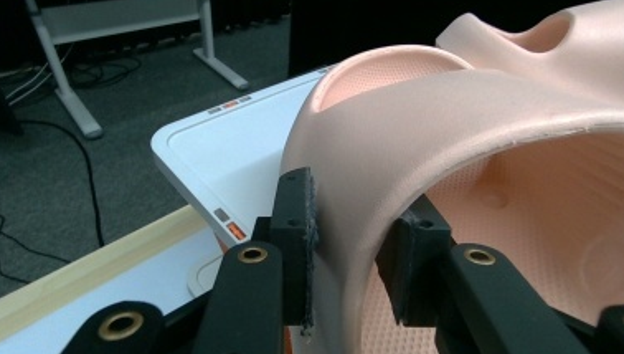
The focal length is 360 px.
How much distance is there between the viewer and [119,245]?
38.5 centimetres

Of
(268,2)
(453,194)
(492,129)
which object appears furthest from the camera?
(268,2)

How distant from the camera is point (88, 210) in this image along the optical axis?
1209 millimetres

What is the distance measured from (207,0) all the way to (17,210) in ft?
4.25

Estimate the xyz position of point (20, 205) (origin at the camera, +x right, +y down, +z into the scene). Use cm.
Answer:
(-98.3, 9.7, 119.2)

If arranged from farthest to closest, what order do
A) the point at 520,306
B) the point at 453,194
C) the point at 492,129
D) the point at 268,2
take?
the point at 268,2
the point at 453,194
the point at 492,129
the point at 520,306

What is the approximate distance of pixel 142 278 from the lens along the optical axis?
1.112ft

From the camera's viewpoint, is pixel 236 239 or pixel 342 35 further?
pixel 342 35

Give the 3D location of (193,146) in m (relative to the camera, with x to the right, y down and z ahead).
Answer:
(-0.075, -0.019, 0.225)

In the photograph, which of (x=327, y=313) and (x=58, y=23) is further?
(x=58, y=23)

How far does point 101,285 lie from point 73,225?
101.6cm

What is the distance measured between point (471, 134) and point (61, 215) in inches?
55.57

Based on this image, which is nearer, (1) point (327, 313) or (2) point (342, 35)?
(1) point (327, 313)

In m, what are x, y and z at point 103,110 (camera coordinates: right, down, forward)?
(-0.956, -0.307, 1.620)

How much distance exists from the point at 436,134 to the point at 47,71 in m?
2.16

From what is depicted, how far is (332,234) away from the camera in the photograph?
90 millimetres

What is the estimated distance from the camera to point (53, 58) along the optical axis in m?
1.51

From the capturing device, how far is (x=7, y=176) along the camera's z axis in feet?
4.20

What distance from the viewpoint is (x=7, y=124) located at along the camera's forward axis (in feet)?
4.10

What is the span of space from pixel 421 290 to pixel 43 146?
173.1 cm

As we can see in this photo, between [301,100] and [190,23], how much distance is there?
224.6cm

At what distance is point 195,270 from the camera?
340mm

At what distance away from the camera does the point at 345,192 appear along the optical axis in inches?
3.58
